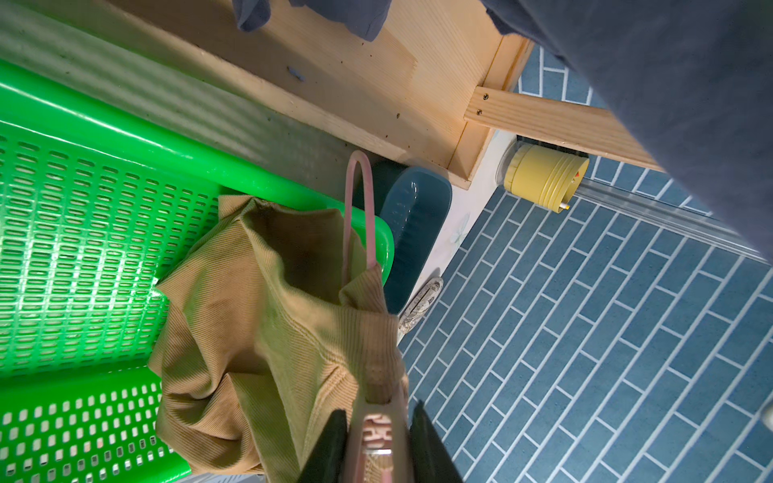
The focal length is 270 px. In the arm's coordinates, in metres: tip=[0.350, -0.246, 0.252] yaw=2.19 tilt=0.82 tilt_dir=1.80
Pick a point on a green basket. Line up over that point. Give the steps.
Green basket: at (111, 188)
Going straight down, the gripper lands at: (358, 389)
Gap right in the picture ≈ -0.035 m
Gap up in the picture ≈ 0.006 m
Picture right, in the arm's axes = (cos(yaw), sin(yaw)) = (cos(2.19), sin(2.19)) = (-0.580, 0.814)
Picture up, in the arm's axes = (-sin(yaw), cos(yaw)) = (-0.814, -0.580)
Move = gap right × picture right + gap up × picture up = -0.035 × (-0.580, 0.814) + 0.006 × (-0.814, -0.580) = (0.015, -0.032) m
New position = tip + move = (0.350, -0.246) + (0.015, -0.032) = (0.365, -0.278) m
Distance to move = √(0.015² + (-0.032)²) = 0.035 m
Lined up before moving (within 0.02 m)? 0.035 ≥ 0.02, so no
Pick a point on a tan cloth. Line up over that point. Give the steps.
Tan cloth: at (237, 416)
Going straight down, the gripper lands at: (358, 389)
Gap right in the picture ≈ -0.053 m
Gap up in the picture ≈ -0.160 m
Picture right, in the arm's axes = (cos(yaw), sin(yaw)) = (cos(2.19), sin(2.19)) = (-0.580, 0.814)
Picture up, in the arm's axes = (-sin(yaw), cos(yaw)) = (-0.814, -0.580)
Move = gap right × picture right + gap up × picture up = -0.053 × (-0.580, 0.814) + (-0.160) × (-0.814, -0.580) = (0.161, 0.050) m
New position = tip + move = (0.350, -0.246) + (0.161, 0.050) = (0.511, -0.196) m
Distance to move = √(0.161² + 0.050²) = 0.169 m
Lined up before moving (within 0.02 m)? 0.169 ≥ 0.02, so no
